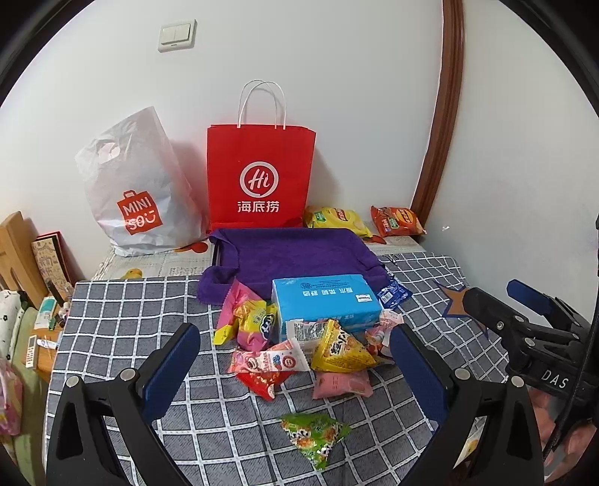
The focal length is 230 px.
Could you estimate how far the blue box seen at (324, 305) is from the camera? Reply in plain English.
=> Relative to the camera, the blue box seen at (324, 305) sits at a depth of 0.318 m.
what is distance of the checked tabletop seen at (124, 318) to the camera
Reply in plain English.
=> The camera sees the checked tabletop seen at (124, 318) at a depth of 0.300 m.
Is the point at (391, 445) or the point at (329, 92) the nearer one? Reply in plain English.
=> For the point at (391, 445) versus the point at (329, 92), closer to the camera is the point at (391, 445).
